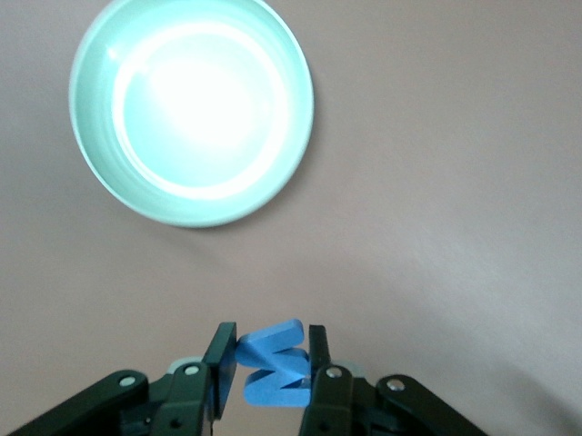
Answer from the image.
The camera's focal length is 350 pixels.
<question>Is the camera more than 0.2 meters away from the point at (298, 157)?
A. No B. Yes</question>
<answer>B.</answer>
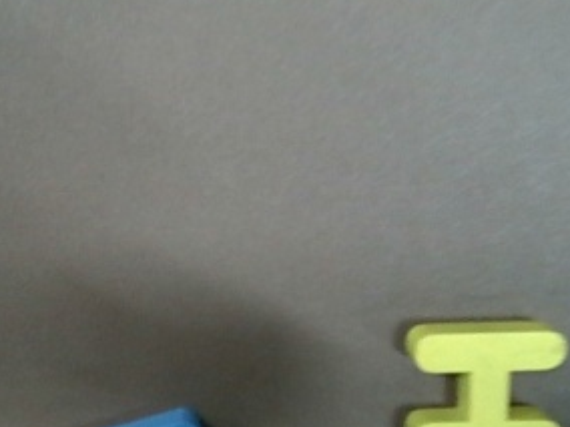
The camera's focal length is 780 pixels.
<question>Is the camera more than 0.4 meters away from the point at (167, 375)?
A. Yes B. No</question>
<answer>B.</answer>
